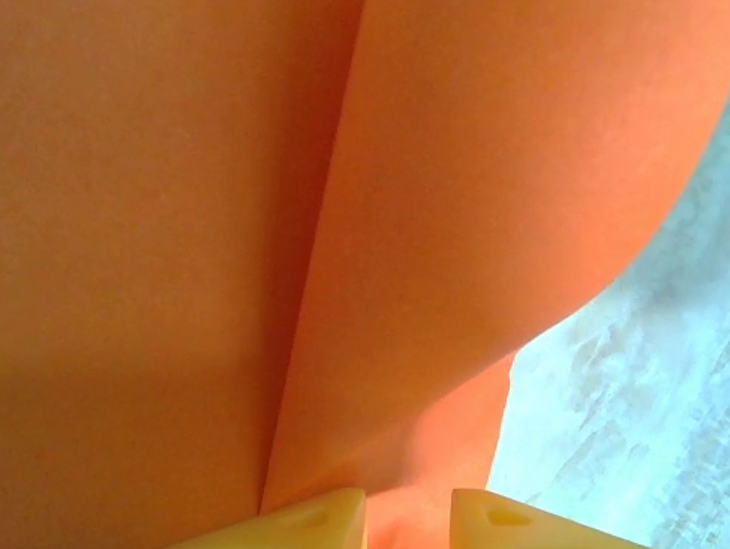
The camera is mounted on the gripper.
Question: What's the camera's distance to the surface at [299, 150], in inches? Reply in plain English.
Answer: The estimated depth of the surface at [299, 150] from the camera is 2.6 in.

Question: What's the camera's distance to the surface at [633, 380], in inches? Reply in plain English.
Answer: The estimated depth of the surface at [633, 380] from the camera is 6.1 in.

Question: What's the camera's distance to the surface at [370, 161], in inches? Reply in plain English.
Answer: The estimated depth of the surface at [370, 161] from the camera is 2.7 in.

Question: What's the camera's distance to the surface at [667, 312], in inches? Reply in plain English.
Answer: The estimated depth of the surface at [667, 312] from the camera is 6.1 in.

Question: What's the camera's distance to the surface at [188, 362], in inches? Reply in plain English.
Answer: The estimated depth of the surface at [188, 362] from the camera is 2.6 in.

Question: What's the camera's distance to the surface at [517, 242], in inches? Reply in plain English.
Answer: The estimated depth of the surface at [517, 242] from the camera is 3.0 in.

